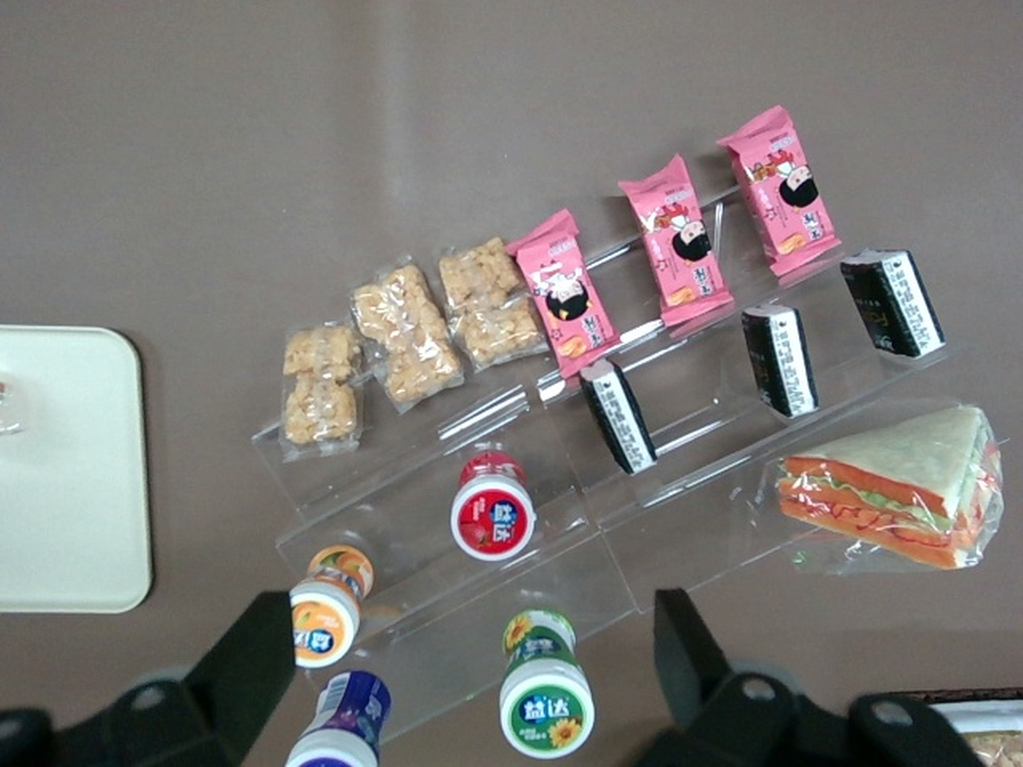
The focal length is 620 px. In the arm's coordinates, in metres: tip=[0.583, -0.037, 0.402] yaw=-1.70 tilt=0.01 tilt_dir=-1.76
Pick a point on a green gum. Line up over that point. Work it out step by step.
Green gum: at (547, 689)
Going straight down, the gripper lands at: (505, 386)
Error right in the image ≈ 0.025 m
Error up in the image ≈ -0.147 m
Image right, in the arm's axes = (cos(yaw), sin(yaw)) = (cos(-1.70), sin(-1.70)) = (-0.129, -0.992)
Image up, in the arm's axes = (-sin(yaw), cos(yaw)) = (0.992, -0.129)
Move = error right × image right + error up × image up = 0.025 × (-0.129, -0.992) + (-0.147) × (0.992, -0.129) = (-0.149, -0.006) m
Target = tip + move = (0.583, -0.037) + (-0.149, -0.006) = (0.434, -0.043) m
Distance to move = √((-0.149)² + (-0.006)²) = 0.149 m
Lined up to begin with (within 0.02 m)? 0.149 ≥ 0.02, so no
